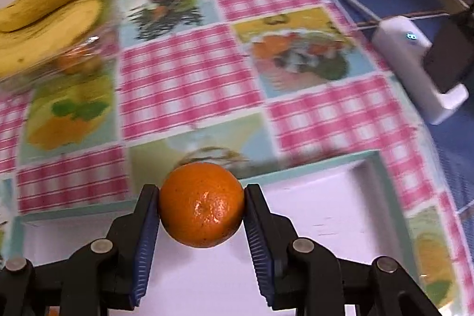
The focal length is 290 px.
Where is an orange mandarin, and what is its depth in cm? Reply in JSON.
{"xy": [202, 209], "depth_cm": 10.2}
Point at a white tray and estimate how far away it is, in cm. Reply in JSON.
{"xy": [317, 219], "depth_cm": 18.5}
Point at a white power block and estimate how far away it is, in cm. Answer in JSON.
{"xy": [417, 64], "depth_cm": 20.8}
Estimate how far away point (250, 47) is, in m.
0.275
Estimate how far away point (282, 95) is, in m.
0.234
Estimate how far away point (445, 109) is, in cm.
18.6
